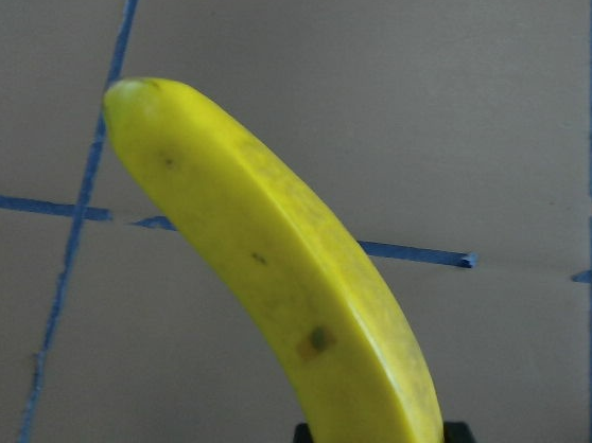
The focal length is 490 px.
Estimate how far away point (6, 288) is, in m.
0.371
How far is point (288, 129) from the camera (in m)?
0.397
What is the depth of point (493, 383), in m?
0.345
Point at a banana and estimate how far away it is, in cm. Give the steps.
Position in the image: (325, 309)
Opposite edges: (233, 293), (339, 220)
Apparent span = sqrt((339 - 233)^2 + (293 - 220)^2) = 129 px
Actual span ≈ 3.2 cm
Depth = focal length * actual span / apparent span = 490 * 3.2 / 129 = 12.2 cm
